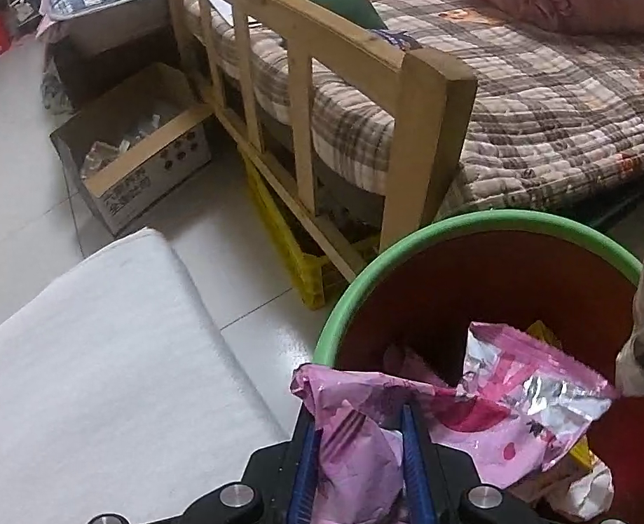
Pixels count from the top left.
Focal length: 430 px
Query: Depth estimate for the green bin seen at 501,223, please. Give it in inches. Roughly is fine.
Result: 10 inches
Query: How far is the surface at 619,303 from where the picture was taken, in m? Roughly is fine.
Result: 0.25 metres
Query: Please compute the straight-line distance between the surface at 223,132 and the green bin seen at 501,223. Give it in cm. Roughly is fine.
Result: 85 centimetres
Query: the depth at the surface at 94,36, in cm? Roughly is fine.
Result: 74 centimetres
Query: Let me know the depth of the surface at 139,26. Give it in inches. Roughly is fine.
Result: 31 inches
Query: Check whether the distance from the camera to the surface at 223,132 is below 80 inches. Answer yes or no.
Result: yes
